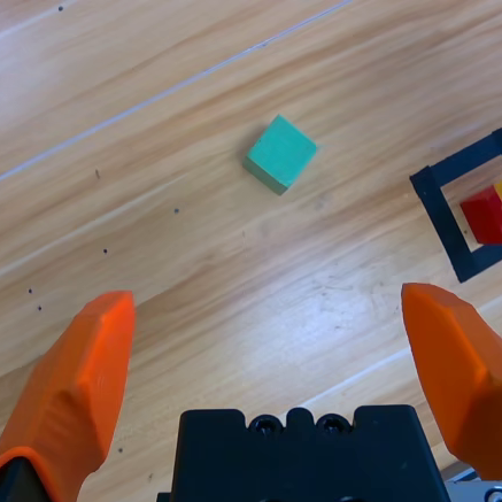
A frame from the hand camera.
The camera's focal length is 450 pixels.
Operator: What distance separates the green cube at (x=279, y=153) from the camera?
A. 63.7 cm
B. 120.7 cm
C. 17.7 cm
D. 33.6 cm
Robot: D. 33.6 cm
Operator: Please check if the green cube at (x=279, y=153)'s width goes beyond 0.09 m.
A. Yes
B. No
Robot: B. No
